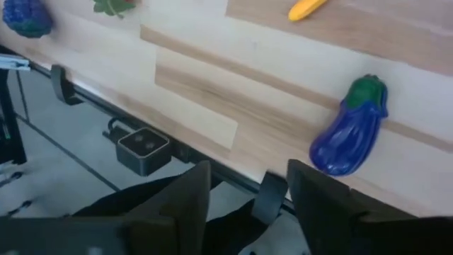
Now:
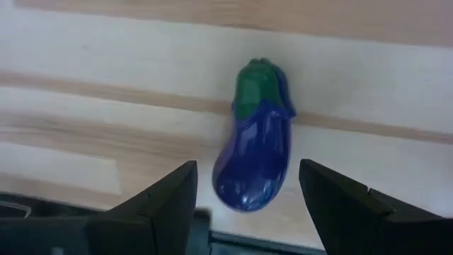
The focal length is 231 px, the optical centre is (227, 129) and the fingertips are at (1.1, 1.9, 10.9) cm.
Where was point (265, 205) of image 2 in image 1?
[341, 175]
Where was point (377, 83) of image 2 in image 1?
out of view
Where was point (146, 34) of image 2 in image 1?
[296, 45]
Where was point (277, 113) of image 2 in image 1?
[376, 112]
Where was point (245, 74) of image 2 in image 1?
[359, 82]
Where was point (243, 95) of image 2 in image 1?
[354, 95]
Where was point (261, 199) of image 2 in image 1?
[340, 171]
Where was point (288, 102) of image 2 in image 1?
[384, 107]
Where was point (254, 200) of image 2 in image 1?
[336, 168]
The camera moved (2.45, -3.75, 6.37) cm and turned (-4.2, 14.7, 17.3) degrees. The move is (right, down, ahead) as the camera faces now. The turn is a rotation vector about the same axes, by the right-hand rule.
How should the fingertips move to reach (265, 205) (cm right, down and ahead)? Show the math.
Same point in image 1: (341, 175)
Lens distortion: small
Corrected for the turn = (341, 175) rotated by (4.2, -14.7, -17.3) degrees = (280, 130)
Disparity in y = 130 - 205 = -75 px
Pixels from centre = 130 - 129 = 1 px
Depth = (focal length × move down - pixels from centre × move ahead) / disparity = (231 × (-3.75) - 1 × 6.37) / (-75) = (-866.25 - 6.37) / (-75) = -872.62 / (-75) = 11.6 cm
Right of the camera = (x - centre x) × depth / focal length = (265 - 227) × 11.6 / 231 = 1.9 cm
Down from the camera = (y - centre y) × depth / focal length = (205 - 129) × 11.6 / 231 = 3.8 cm
From the fingertips = (right, down, depth) - fingertips = (1.9, 3.8, 11.6) - (1.1, 1.9, 10.9) = (0.8, 1.9, 0.7) cm
Would the fingertips close on that exact spot? no
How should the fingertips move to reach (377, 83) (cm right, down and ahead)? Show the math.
Same point in image 1: out of view, so can't triangulate
Depth by eye ≈ 10.4 cm
Right of the camera = (x - centre x) × depth / focal length = (377 - 227) × 10.4 / 231 = 6.8 cm
Down from the camera = (y - centre y) × depth / focal length = (83 - 129) × 10.4 / 231 = -2.1 cm
From the fingertips = (right, down, depth) - fingertips = (6.8, -2.1, 10.4) - (1.1, 1.9, 10.9) = (5.7, -4.0, -0.5) cm
Would the fingertips close on that exact spot? no
